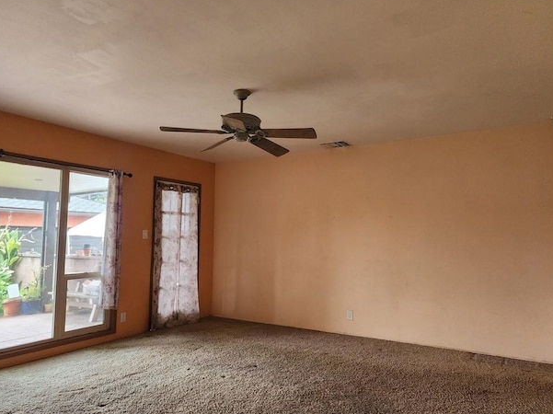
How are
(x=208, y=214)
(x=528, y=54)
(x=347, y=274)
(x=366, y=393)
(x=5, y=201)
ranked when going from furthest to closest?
(x=208, y=214) > (x=347, y=274) > (x=5, y=201) > (x=366, y=393) > (x=528, y=54)

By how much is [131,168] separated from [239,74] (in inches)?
108

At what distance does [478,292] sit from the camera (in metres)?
4.20

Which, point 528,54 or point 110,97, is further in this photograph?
point 110,97

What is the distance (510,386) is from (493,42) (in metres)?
2.75

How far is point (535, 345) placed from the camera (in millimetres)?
3877

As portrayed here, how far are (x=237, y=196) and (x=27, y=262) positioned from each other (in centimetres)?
298

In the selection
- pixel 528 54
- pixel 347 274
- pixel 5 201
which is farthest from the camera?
pixel 347 274

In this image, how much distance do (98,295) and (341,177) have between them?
3.38 metres

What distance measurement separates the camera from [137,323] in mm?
5017

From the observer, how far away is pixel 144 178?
17.0 ft

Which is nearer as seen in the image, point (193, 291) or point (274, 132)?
point (274, 132)

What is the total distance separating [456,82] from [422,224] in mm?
2033

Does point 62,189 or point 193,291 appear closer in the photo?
point 62,189

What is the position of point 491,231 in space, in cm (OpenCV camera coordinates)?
(235, 27, 417)

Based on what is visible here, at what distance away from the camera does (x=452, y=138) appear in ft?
14.6

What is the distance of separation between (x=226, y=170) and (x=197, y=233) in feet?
3.77

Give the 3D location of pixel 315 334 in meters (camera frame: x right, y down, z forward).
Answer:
(0.50, 1.65, 4.99)

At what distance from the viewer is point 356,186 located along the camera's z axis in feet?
16.7

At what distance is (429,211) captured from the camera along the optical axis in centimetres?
456

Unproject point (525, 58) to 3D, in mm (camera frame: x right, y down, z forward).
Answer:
(1665, -992, 2546)

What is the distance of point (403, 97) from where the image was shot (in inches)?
130

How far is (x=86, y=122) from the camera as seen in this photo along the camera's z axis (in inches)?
163
